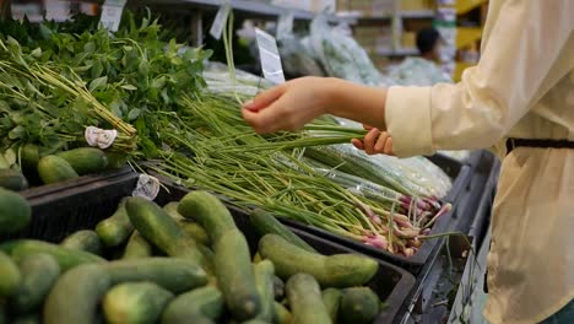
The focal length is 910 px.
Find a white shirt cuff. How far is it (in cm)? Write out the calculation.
Position in the image: (410, 120)
Endpoints: (405, 87), (415, 155)
Apparent size = sqrt((415 - 405)^2 + (155 - 87)^2) = 69 px
Actual size ≈ 10.4 cm
Depth = focal length * actual size / apparent size = 910 * 10.4 / 69 = 137.2 cm
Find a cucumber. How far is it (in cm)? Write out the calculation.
Position in the image: (317, 264)
Endpoints: (259, 250), (373, 275)
Apparent size = sqrt((373 - 259)^2 + (275 - 250)^2) = 117 px
Actual size ≈ 18.0 cm
Depth = focal length * actual size / apparent size = 910 * 18.0 / 117 = 140.0 cm
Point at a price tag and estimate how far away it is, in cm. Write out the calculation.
Position in the image: (269, 57)
Endpoints: (260, 30), (277, 84)
Apparent size = sqrt((277 - 260)^2 + (84 - 30)^2) = 57 px
Actual size ≈ 11.7 cm
Depth = focal length * actual size / apparent size = 910 * 11.7 / 57 = 186.8 cm
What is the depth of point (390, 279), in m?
1.48
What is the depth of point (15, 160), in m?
1.56
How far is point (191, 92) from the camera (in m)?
2.04
